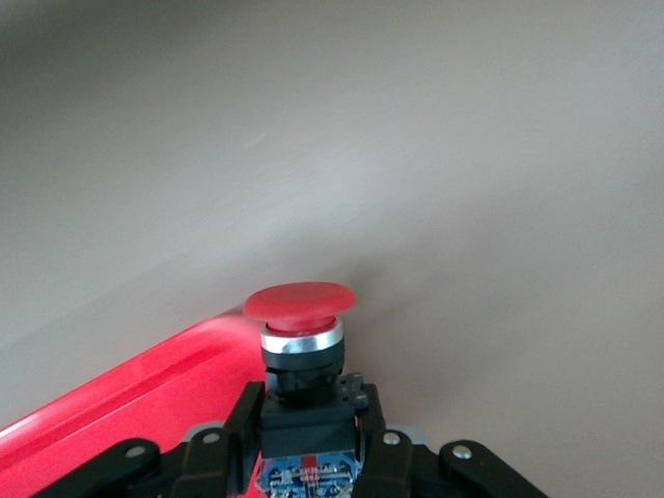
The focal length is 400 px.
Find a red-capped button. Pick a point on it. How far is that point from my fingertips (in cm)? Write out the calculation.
Where the fingertips would meet: pixel (309, 405), depth: about 16.4 cm
Red-capped button: pixel (301, 308), depth: about 13.6 cm
Ahead = object depth - fingertip depth = 13.6 - 16.4 = -2.8 cm
Right of the fingertips: about -0.1 cm
Down from the fingertips: about -4.4 cm
Distance = sqrt(ahead^2 + right^2 + down^2) = sqrt((-2.8)^2 + (-0.1)^2 + (-4.4)^2) = 5.2 cm
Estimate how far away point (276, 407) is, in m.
0.136
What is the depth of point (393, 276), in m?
0.250
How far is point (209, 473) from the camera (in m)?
0.095
